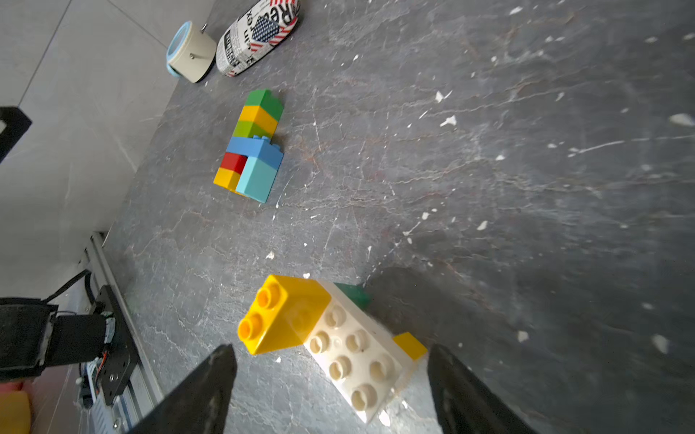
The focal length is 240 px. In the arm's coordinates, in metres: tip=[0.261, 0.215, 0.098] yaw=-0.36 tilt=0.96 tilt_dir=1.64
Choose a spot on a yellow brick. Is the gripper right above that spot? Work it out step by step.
Yellow brick: pixel (286, 315)
Going straight down, the gripper lands at: (365, 349)
Offset right in the image ≈ -0.026 m
Offset up in the image ≈ 0.014 m
Image right, in the arm's axes = (cos(yaw), sin(yaw)) = (cos(-0.36), sin(-0.36)) = (0.936, -0.352)
Image up, in the arm's axes = (-sin(yaw), cos(yaw)) = (0.352, 0.936)
Move = offset right × image right + offset up × image up = -0.026 × (0.936, -0.352) + 0.014 × (0.352, 0.936) = (-0.019, 0.022) m
Target = tip + move = (0.261, 0.215) + (-0.019, 0.022) = (0.242, 0.237) m
Length of the move = √((-0.019)² + 0.022²) = 0.029 m
Lined up (within 0.02 m)? 0.029 ≥ 0.02, so no
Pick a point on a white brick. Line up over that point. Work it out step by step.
White brick: pixel (357, 360)
Going straight down, the gripper lands at: (365, 349)
Offset right in the image ≈ -0.005 m
Offset up in the image ≈ -0.005 m
Image right, in the arm's axes = (cos(yaw), sin(yaw)) = (cos(-0.36), sin(-0.36)) = (0.936, -0.352)
Image up, in the arm's axes = (-sin(yaw), cos(yaw)) = (0.352, 0.936)
Move = offset right × image right + offset up × image up = -0.005 × (0.936, -0.352) + (-0.005) × (0.352, 0.936) = (-0.006, -0.003) m
Target = tip + move = (0.261, 0.215) + (-0.006, -0.003) = (0.255, 0.212) m
Length of the move = √((-0.006)² + (-0.003)²) = 0.007 m
Lined up to begin with (within 0.02 m)? 0.007 < 0.02, so yes
